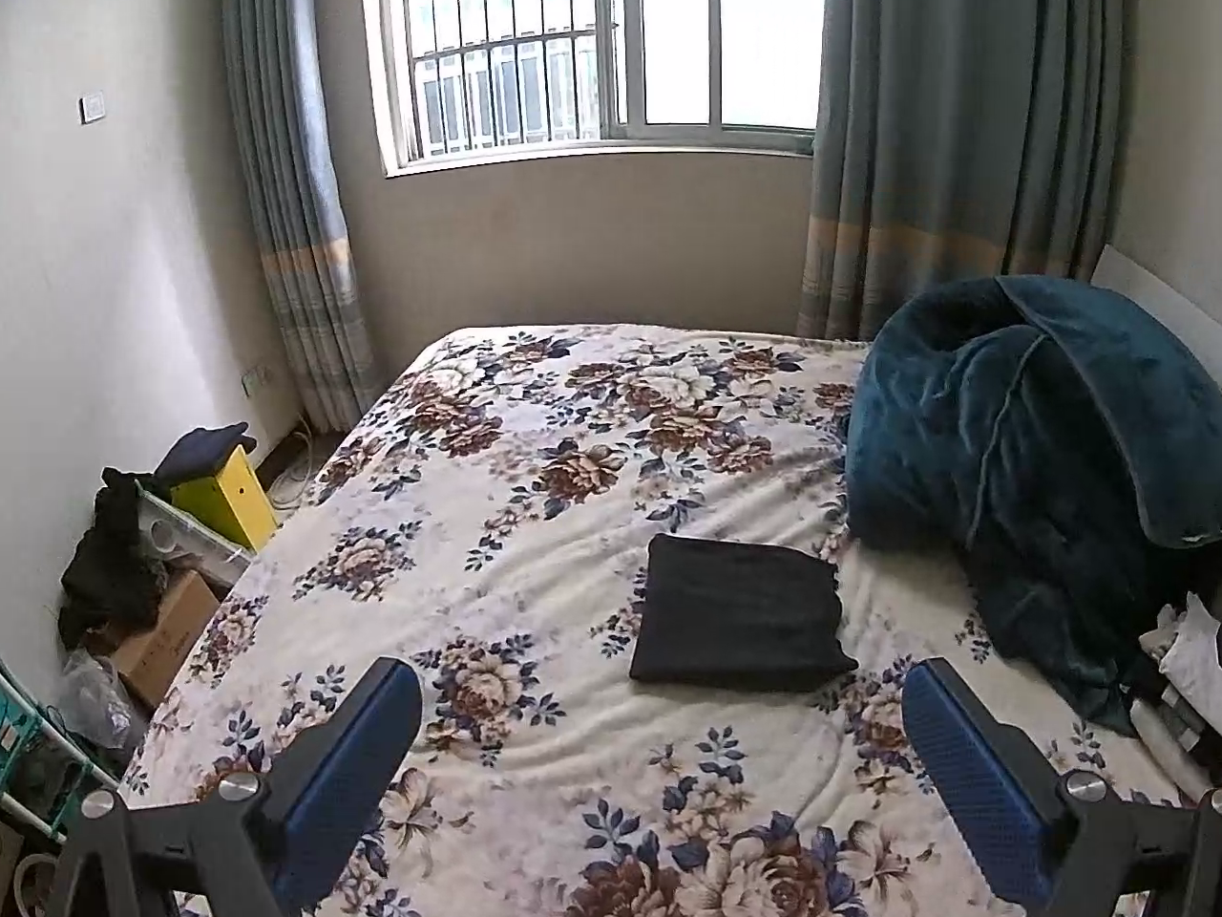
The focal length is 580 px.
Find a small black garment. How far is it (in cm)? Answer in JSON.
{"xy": [730, 614], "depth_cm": 80.4}
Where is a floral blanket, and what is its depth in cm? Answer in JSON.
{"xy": [598, 877], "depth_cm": 54.4}
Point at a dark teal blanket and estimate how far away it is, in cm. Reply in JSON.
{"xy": [1027, 420], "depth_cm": 82.1}
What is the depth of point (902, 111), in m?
1.149
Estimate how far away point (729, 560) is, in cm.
89.6
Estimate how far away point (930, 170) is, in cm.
123.8
